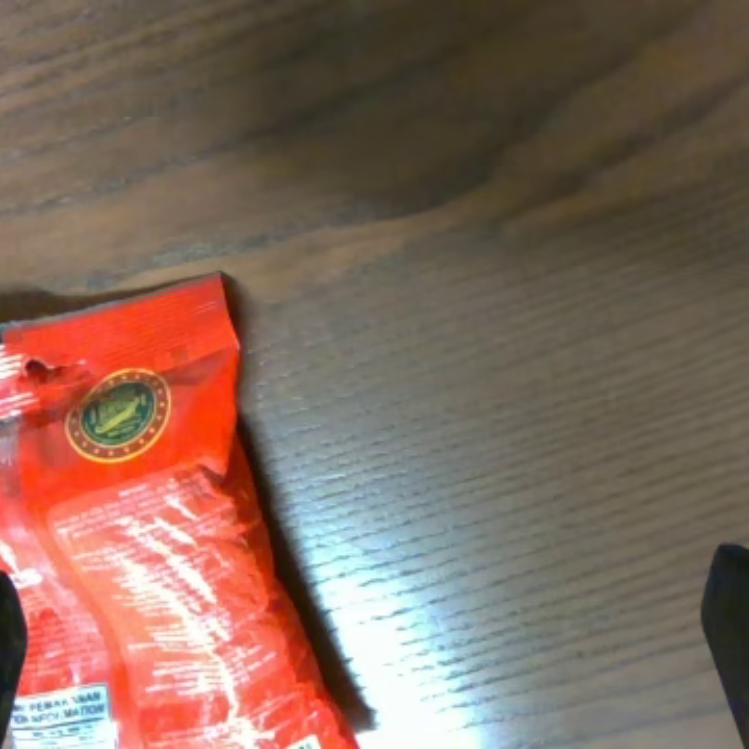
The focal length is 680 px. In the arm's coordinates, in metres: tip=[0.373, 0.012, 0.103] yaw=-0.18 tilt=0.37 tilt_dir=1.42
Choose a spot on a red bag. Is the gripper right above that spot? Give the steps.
Red bag: pixel (42, 429)
Where the gripper would land: (354, 464)
Gap right in the image ≈ -0.084 m
Gap up in the image ≈ 0.014 m
Image right, in the arm's axes = (cos(yaw), sin(yaw)) = (cos(-0.18), sin(-0.18)) = (0.984, -0.179)
Image up, in the arm's axes = (-sin(yaw), cos(yaw)) = (0.179, 0.984)
Move = gap right · image right + gap up · image up = -0.084 · (0.984, -0.179) + 0.014 · (0.179, 0.984) = (-0.080, 0.029) m
Target = tip + move = (0.373, 0.012) + (-0.080, 0.029) = (0.293, 0.041) m
Length of the move = √((-0.080)² + 0.029²) = 0.085 m
Lined up (within 0.02 m)? 0.085 ≥ 0.02, so no
